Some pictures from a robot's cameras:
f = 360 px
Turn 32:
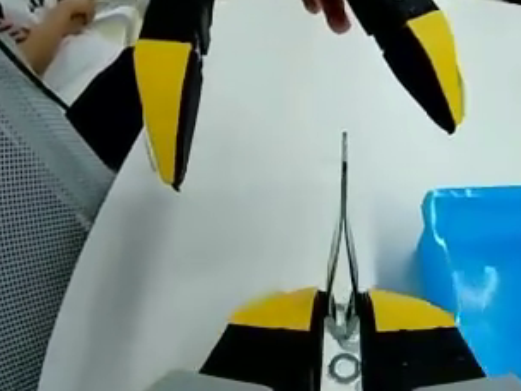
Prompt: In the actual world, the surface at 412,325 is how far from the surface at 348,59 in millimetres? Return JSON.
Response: {"answer_mm": 369}

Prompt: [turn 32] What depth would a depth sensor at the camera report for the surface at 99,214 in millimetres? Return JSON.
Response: {"answer_mm": 275}

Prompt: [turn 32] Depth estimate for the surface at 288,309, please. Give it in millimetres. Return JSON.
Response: {"answer_mm": 97}

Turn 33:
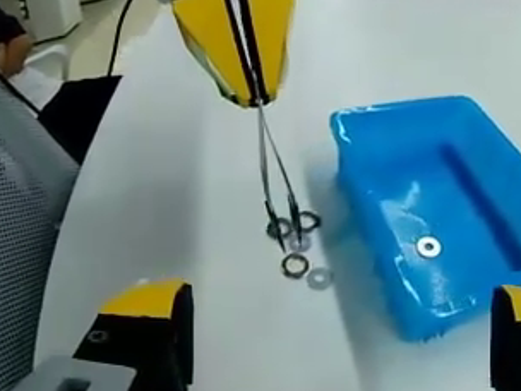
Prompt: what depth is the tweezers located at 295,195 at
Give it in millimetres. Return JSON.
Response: {"answer_mm": 278}

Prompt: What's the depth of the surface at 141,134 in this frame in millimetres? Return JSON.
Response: {"answer_mm": 354}

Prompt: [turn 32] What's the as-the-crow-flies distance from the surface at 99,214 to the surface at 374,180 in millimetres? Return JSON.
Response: {"answer_mm": 221}

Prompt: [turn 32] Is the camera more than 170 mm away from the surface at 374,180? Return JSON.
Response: {"answer": true}

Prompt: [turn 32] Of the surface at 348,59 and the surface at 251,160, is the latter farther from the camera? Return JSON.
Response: {"answer": false}

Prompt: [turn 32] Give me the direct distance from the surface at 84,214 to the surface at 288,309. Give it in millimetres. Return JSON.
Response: {"answer_mm": 246}

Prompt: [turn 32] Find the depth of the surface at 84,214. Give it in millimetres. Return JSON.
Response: {"answer_mm": 286}

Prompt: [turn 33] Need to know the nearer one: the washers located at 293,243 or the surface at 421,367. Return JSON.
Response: {"answer": "surface at 421,367"}

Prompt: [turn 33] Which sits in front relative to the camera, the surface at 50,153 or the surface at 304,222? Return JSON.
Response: {"answer": "surface at 304,222"}

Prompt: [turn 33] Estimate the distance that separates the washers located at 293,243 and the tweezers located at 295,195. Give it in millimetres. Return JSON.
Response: {"answer_mm": 44}

